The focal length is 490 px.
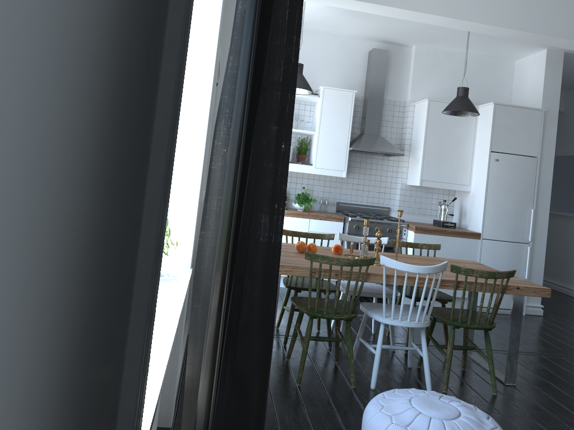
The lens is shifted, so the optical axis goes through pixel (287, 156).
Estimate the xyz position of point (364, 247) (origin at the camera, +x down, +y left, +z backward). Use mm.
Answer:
(681, -576, -3689)

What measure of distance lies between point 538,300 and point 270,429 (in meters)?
4.42

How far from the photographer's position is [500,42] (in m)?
5.77

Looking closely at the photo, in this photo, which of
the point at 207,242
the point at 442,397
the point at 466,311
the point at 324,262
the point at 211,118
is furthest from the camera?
the point at 466,311

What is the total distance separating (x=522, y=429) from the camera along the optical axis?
2793 mm

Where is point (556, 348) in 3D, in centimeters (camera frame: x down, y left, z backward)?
(174, -244, -446)

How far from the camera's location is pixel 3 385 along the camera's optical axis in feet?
0.93

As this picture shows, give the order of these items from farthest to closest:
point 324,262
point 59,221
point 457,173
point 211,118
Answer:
point 457,173 > point 324,262 > point 211,118 > point 59,221

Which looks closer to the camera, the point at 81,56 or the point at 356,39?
the point at 81,56

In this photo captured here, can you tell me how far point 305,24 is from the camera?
591 cm

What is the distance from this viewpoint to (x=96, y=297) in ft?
1.66

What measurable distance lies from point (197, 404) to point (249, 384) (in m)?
0.54

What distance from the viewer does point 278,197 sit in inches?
19.8

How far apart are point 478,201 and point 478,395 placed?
113 inches

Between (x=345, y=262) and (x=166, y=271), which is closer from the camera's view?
(x=166, y=271)

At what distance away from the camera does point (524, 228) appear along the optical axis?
5.61 meters

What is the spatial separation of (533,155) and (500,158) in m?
0.42

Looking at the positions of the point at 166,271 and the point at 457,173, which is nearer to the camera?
the point at 166,271

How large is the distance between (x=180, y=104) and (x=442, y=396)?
2037 millimetres

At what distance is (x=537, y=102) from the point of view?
5.84 metres

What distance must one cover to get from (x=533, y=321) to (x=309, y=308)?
11.4 feet

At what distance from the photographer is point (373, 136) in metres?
6.03

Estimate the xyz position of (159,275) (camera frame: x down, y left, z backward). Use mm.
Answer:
(208, 222, -861)
